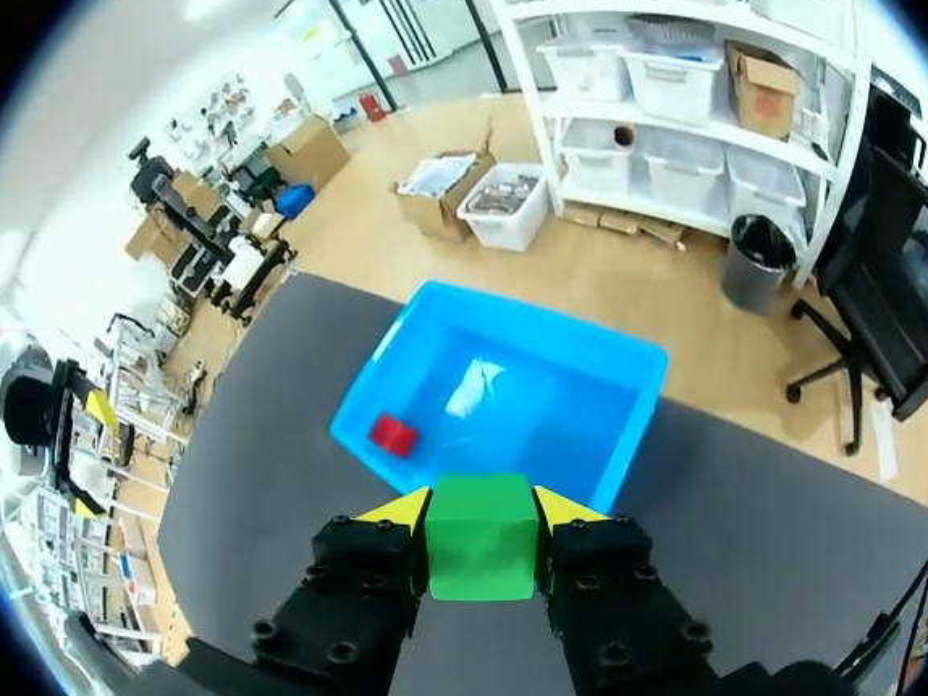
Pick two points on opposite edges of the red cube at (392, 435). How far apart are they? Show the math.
Real size ≈ 4.3 cm
Edges: (373, 425), (414, 448)
Apparent size = √((414 - 373)² + (448 - 425)²) = 47 px
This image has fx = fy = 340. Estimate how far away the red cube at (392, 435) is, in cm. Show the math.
Depth = focal length × real size / apparent size = 340 × 4.3 / 47 = 31.1 cm
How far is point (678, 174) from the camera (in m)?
0.926
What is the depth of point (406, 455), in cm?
30.8
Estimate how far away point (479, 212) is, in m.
1.380
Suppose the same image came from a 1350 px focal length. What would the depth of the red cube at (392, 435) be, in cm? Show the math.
Depth = focal length × real size / apparent size = 1350 × 4.3 / 47 = 123.5 cm
